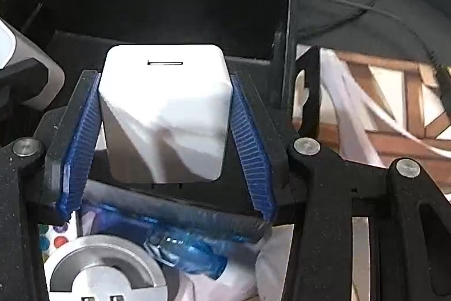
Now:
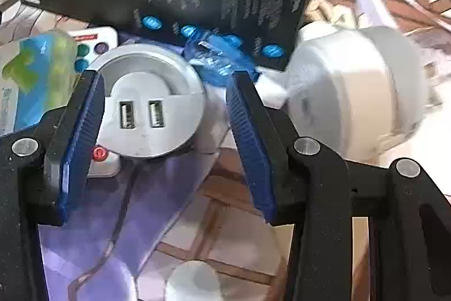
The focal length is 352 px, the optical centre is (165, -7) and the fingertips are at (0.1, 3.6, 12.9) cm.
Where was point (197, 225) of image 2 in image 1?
out of view
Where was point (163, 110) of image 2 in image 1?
out of view
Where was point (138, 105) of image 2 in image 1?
[100, 300]
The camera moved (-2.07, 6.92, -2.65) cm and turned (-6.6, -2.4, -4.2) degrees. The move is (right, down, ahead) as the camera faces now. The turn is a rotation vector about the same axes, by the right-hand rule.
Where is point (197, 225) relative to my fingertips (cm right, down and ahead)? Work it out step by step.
Same point in image 1: out of view, so can't triangulate
Depth ≈ 13.0 cm
Right of the camera ≈ 1.4 cm
Down from the camera ≈ 10.2 cm
Offset = (right, down, depth) − fingertips = (1.4, 10.2, 13.0) − (0.1, 3.6, 12.9) = (1.3, 6.6, 0.1) cm
Between the fingers? no
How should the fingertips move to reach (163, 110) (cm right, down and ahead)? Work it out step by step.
Same point in image 1: out of view, so can't triangulate
Depth ≈ 14.9 cm
Right of the camera = (x − centre x) × depth ÷ focal length = (163 − 165) × 14.9 ÷ 352 = -0.1 cm
Down from the camera = (y − centre y) × depth ÷ focal length = (110 − (-7)) × 14.9 ÷ 352 = 5.0 cm
Offset = (right, down, depth) − fingertips = (-0.1, 5.0, 14.9) − (0.1, 3.6, 12.9) = (-0.2, 1.4, 2.0) cm
Between the fingers? no
